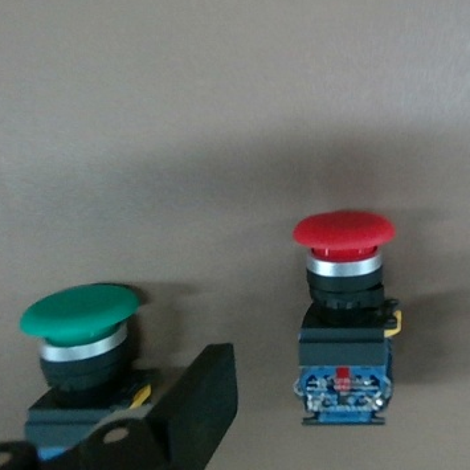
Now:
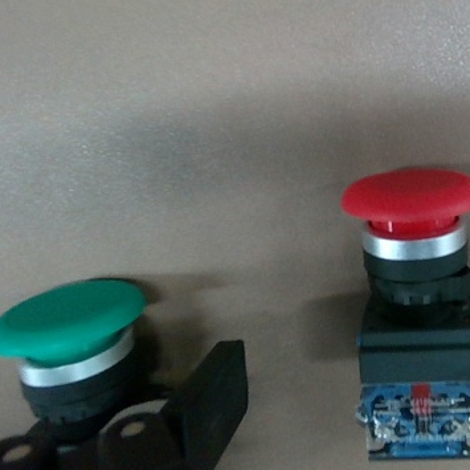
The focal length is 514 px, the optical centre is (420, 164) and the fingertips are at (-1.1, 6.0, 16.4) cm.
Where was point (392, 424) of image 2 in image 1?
[320, 397]
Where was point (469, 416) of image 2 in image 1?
[376, 392]
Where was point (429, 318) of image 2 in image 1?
[352, 319]
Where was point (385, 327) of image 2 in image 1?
[319, 325]
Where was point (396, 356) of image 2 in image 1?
[326, 346]
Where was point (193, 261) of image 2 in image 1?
[177, 273]
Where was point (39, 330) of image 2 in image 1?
[55, 320]
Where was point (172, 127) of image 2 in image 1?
[167, 170]
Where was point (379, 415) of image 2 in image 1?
[311, 390]
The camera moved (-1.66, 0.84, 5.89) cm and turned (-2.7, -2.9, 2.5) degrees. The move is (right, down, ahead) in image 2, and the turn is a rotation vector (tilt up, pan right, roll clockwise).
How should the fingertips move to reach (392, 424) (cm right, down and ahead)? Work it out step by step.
Match in image 1: (320, 397)
Lens distortion: small
Without the rotation = (320, 397) rotated by (2.7, 2.9, -2.5) degrees = (358, 370)
Shift in y = 370 - 424 = -54 px
Pixels from centre = 370 - 164 = 206 px
Depth = (focal length * move down - pixels from centre * move ahead) / shift = (514 * 0.84 - 206 * 5.89) / (-54) = (431.76 - 1213.34) / (-54) = -781.58 / (-54) = 14.5 cm
Right of the camera = (x - centre x) * depth / focal length = (392 - 420) * 14.5 / 514 = -0.8 cm
Down from the camera = (y - centre y) * depth / focal length = (424 - 164) * 14.5 / 514 = 7.3 cm
From the fingertips = (right, down, depth) - fingertips = (-0.8, 7.3, 14.5) - (-1.1, 6.0, 16.4) = (0.3, 1.3, -1.9) cm
Between the fingers? maybe
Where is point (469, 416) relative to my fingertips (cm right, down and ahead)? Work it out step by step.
Match in image 1: (376, 392)
Lens distortion: small
Without the rotation = (376, 392) rotated by (2.7, 2.9, -2.5) degrees = (412, 364)
Shift in x = 412 - 469 = -57 px
Pixels from centre = 412 - 420 = -8 px
Depth = (focal length * move right - pixels from centre * move ahead) / shift = (514 * (-1.66) - (-8) * 5.89) / (-57) = (-853.24 - (-47.12)) / (-57) = -806.12 / (-57) = 14.1 cm
Right of the camera = (x - centre x) * depth / focal length = (469 - 420) * 14.1 / 514 = 1.3 cm
Down from the camera = (y - centre y) * depth / focal length = (416 - 164) * 14.1 / 514 = 6.9 cm
From the fingertips = (right, down, depth) - fingertips = (1.3, 6.9, 14.1) - (-1.1, 6.0, 16.4) = (2.4, 0.9, -2.3) cm
Between the fingers? maybe
